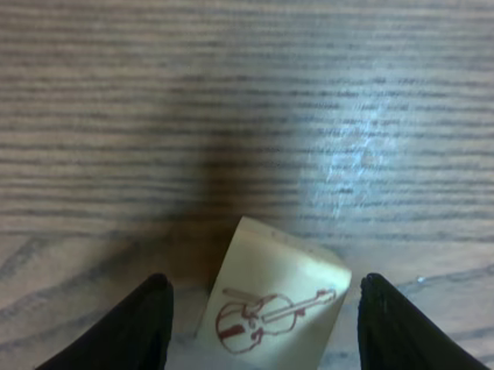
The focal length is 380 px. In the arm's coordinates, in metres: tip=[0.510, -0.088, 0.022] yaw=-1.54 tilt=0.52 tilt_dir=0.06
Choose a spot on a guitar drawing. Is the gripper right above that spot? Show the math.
Guitar drawing: pixel (254, 317)
Spot straight below the gripper: (256, 295)
Error right in the image ~ -0.001 m
Error up in the image ~ -0.003 m
Image right, in the arm's axes = (cos(yaw), sin(yaw)) = (cos(-1.54), sin(-1.54)) = (0.031, -1.000)
Image up, in the arm's axes = (-sin(yaw), cos(yaw)) = (1.000, 0.031)
Move = error right * image right + error up * image up = -0.001 * (0.031, -1.000) + (-0.003) * (1.000, 0.031) = (-0.003, 0.001) m
Goal = tip + move = (0.510, -0.088) + (-0.003, 0.001) = (0.507, -0.087) m
Length of the move = sqrt((-0.003)**2 + 0.001**2) = 0.003 m
Lined up (within 0.02 m)? 0.003 < 0.02, so yes
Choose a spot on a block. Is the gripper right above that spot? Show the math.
Block: pixel (280, 289)
Spot straight below the gripper: (256, 295)
Error right in the image ~ 0.005 m
Error up in the image ~ 0.004 m
Image right, in the arm's axes = (cos(yaw), sin(yaw)) = (cos(-1.54), sin(-1.54)) = (0.031, -1.000)
Image up, in the arm's axes = (-sin(yaw), cos(yaw)) = (1.000, 0.031)
Move = error right * image right + error up * image up = 0.005 * (0.031, -1.000) + 0.004 * (1.000, 0.031) = (0.004, -0.005) m
Goal = tip + move = (0.510, -0.088) + (0.004, -0.005) = (0.514, -0.093) m
Length of the move = sqrt(0.004**2 + (-0.005)**2) = 0.006 m
Lined up (within 0.02 m)? 0.006 < 0.02, so yes
